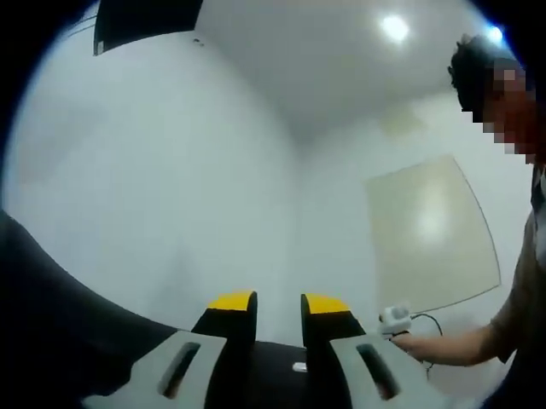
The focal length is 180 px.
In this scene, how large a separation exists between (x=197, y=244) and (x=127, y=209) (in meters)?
0.307

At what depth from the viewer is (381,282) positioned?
626mm

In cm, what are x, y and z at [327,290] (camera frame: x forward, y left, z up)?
(76.0, -21.9, -37.2)

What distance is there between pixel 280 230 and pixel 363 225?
46.2 centimetres

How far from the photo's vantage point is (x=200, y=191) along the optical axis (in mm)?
710

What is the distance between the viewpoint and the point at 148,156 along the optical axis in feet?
1.793

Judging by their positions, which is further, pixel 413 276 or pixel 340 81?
pixel 340 81

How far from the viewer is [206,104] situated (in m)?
0.825

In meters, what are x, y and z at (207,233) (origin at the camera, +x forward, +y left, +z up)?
(0.691, 0.293, -0.097)

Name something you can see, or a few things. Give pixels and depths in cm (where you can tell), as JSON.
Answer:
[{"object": "pale board", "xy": [431, 230], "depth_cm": 58.3}, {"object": "dark counter", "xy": [51, 307]}]

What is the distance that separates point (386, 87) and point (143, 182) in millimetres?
1629

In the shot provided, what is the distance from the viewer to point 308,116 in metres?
1.410

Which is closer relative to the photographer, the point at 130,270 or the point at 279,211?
the point at 130,270

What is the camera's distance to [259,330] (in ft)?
2.385

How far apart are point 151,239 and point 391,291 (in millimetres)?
930

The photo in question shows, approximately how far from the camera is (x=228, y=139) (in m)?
0.902

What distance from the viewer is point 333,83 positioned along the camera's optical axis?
1.102 meters

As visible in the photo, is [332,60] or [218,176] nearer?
[218,176]
